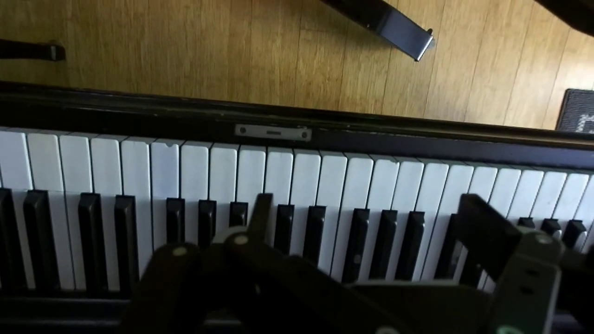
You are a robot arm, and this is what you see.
Prompt: what is distance between pixel (303, 69) and pixel (431, 252)
(in inches) Roughly is fine. Just the number.
Response: 30

Prompt: what is distance between pixel (292, 18) and pixel (556, 289)
(in inches) Roughly is fine. Just the number.
Response: 39

Prompt: what is distance between pixel (215, 52) and pixel (363, 125)
(in inches) Roughly is fine. Just the number.
Response: 30

Prompt: What's the depth of pixel (303, 69) in this frame? (in inches) Roughly is fine. Just the number.
Response: 39

Prompt: From the camera's point of view, is pixel (363, 125) or pixel (524, 255) farther away?
Response: pixel (363, 125)

